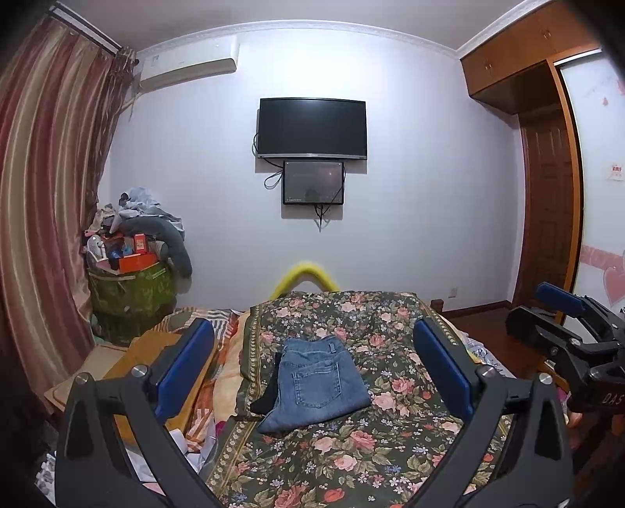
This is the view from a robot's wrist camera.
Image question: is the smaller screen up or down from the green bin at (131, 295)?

up

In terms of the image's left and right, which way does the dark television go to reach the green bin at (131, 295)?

left

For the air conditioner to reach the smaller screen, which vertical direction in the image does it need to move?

down

